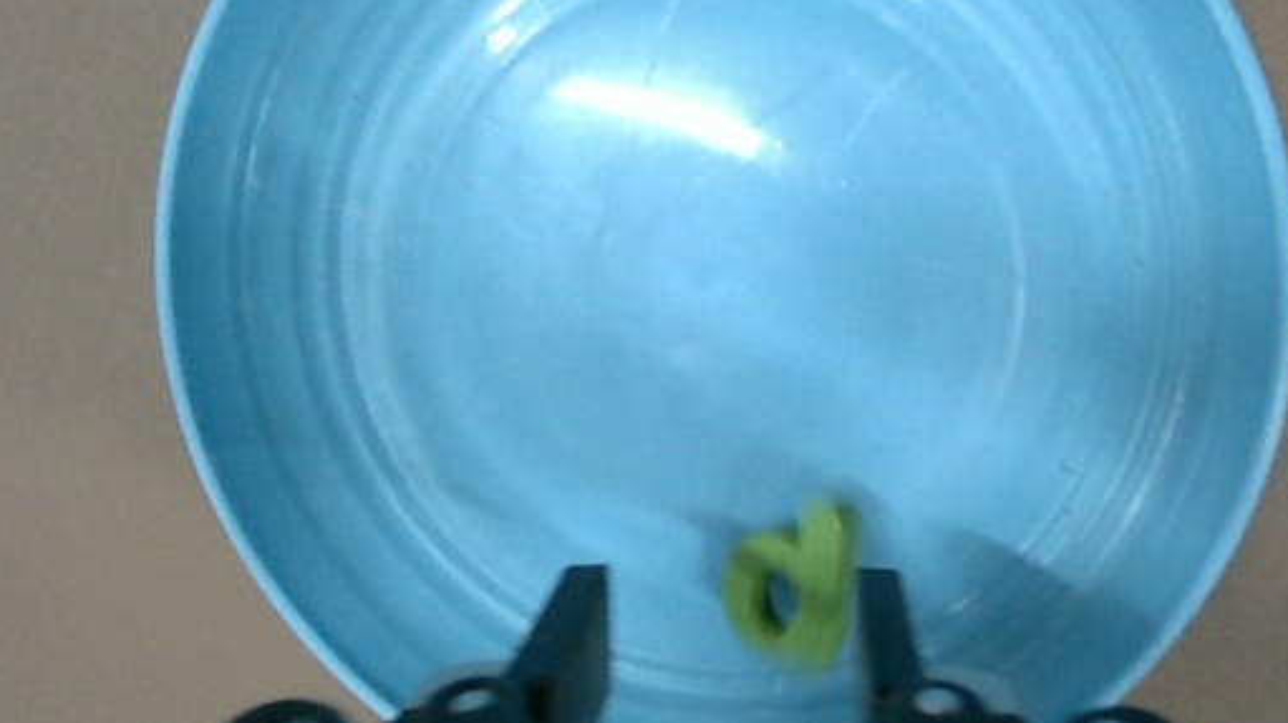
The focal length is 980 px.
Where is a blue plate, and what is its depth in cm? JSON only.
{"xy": [354, 51], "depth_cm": 18.3}
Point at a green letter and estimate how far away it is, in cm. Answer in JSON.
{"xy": [797, 580], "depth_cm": 18.8}
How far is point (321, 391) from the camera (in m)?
0.195
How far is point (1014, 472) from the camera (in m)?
0.185
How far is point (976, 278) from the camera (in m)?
0.182
